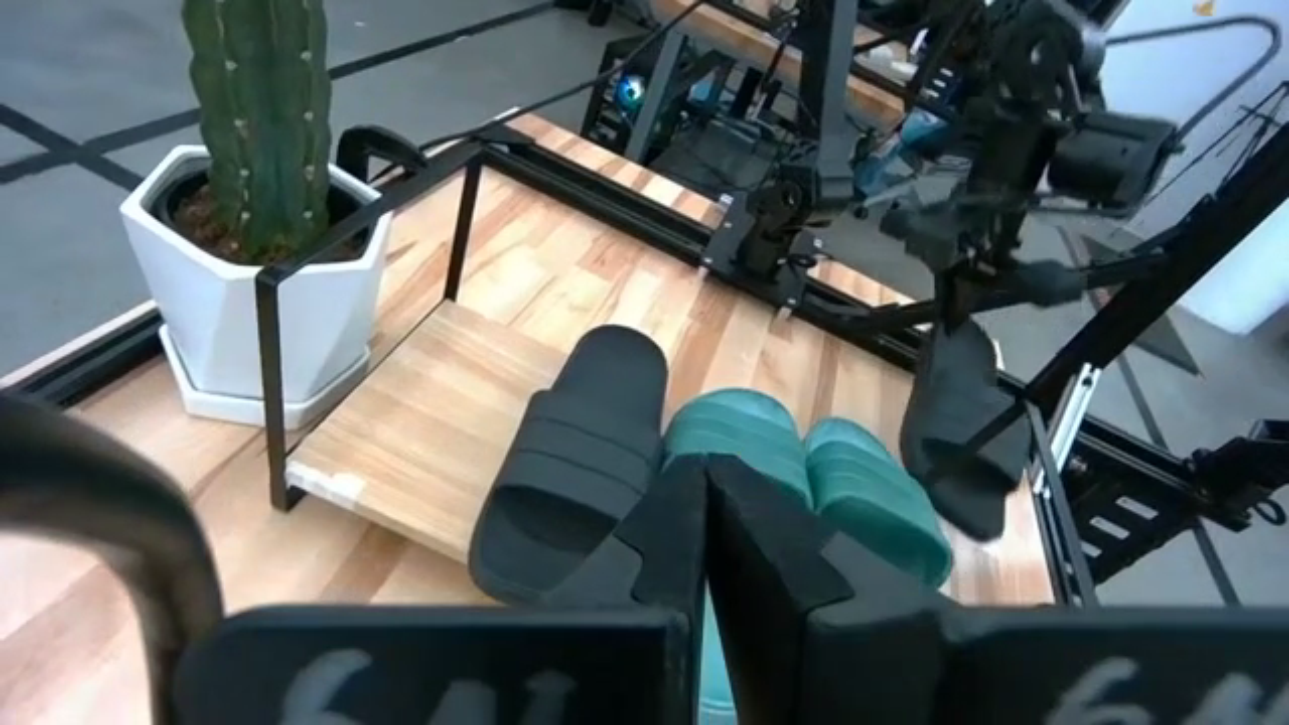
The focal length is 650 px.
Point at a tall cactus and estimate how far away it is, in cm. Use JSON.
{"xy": [262, 81], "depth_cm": 33.2}
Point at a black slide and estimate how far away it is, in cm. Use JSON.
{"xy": [585, 460], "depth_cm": 38.2}
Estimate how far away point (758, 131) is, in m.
3.30
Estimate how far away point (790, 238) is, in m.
0.76
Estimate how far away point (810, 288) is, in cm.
83.6
